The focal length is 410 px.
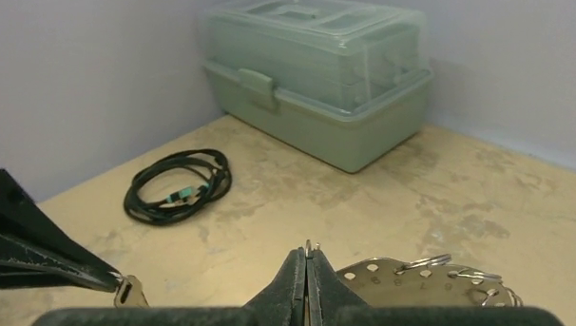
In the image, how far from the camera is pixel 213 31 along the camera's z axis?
79.1 centimetres

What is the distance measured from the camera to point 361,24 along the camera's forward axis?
59.3 cm

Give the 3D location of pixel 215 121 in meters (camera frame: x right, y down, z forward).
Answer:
(-0.152, -0.088, 0.883)

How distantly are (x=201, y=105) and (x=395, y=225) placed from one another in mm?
513

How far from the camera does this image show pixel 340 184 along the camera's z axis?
25.08 inches

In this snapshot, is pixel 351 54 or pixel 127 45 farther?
pixel 127 45

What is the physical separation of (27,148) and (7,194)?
54.2 centimetres

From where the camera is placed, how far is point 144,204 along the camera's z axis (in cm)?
62.8

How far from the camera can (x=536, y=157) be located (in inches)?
25.38

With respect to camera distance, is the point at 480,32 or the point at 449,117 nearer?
the point at 480,32

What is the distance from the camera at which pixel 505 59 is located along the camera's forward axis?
2.055 ft

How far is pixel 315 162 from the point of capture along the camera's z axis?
69.8cm

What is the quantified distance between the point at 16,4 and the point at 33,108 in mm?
157

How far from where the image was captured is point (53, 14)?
2.168ft

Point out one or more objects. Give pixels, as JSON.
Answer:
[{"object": "keyring", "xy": [426, 281]}]

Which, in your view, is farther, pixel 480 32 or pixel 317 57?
pixel 480 32

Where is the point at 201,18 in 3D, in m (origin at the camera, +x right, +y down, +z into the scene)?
(-0.163, -0.276, 0.804)

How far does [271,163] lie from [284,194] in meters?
0.094
